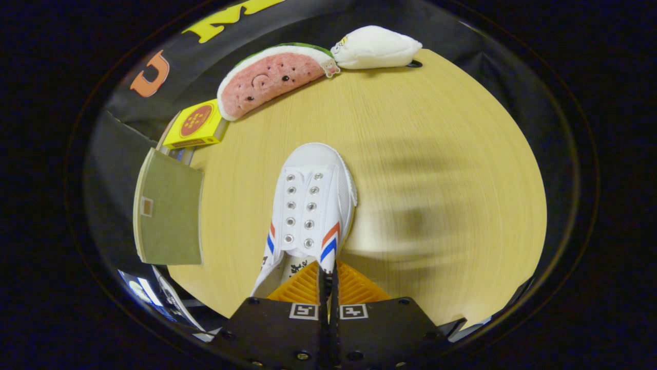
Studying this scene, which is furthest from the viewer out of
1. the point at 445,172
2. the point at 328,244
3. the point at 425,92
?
the point at 425,92

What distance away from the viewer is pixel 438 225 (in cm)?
15.2

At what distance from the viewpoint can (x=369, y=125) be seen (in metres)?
0.218

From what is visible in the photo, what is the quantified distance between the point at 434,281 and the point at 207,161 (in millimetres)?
536

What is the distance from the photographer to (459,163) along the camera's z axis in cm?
16.2

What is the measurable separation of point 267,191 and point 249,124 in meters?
0.213

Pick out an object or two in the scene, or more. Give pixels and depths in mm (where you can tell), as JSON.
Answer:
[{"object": "white soft toy", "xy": [377, 48]}, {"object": "small yellow box", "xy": [197, 125]}, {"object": "watermelon slice", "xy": [272, 76], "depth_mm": 222}, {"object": "white shoe", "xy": [310, 206]}, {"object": "flat green panel", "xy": [170, 213]}, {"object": "round wooden table", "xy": [436, 154], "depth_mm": 175}]

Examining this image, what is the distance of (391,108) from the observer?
0.216m

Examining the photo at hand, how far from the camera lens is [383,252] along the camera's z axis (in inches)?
6.42

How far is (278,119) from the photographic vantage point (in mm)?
283

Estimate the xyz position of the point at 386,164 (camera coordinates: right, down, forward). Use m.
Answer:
(0.064, -0.035, 0.192)

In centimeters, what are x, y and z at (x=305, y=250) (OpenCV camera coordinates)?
(-2.5, 6.3, 14.0)

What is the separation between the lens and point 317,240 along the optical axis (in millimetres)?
140

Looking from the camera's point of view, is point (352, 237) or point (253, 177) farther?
point (253, 177)

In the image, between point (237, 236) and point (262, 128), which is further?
point (262, 128)

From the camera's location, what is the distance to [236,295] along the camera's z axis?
203mm

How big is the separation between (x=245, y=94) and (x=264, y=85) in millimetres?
45

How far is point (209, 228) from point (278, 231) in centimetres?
24.1
